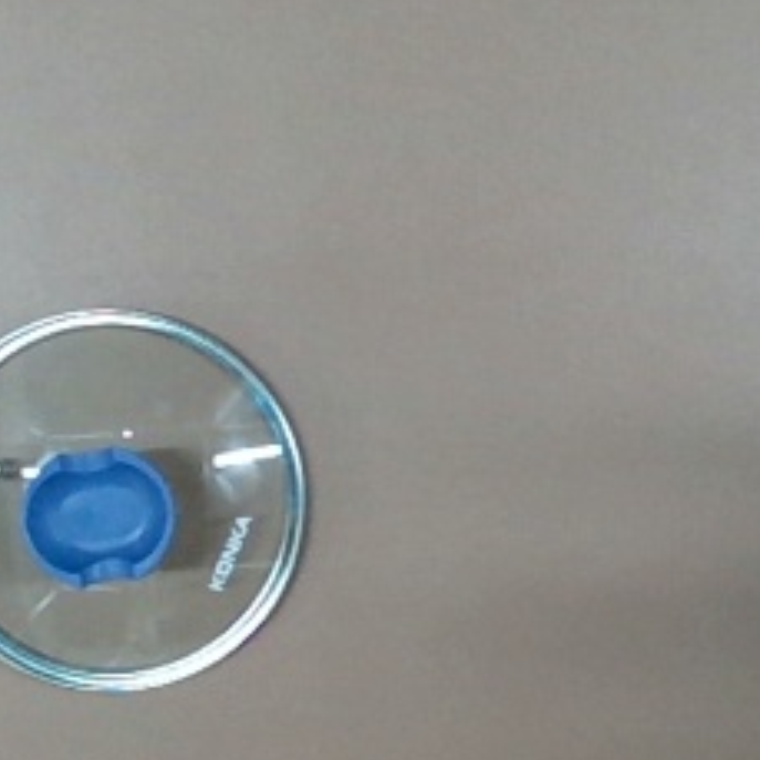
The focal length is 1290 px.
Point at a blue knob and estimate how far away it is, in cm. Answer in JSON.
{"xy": [94, 502], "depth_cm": 53.7}
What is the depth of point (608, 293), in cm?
59.4
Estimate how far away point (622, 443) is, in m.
0.602
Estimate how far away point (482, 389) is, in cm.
59.4
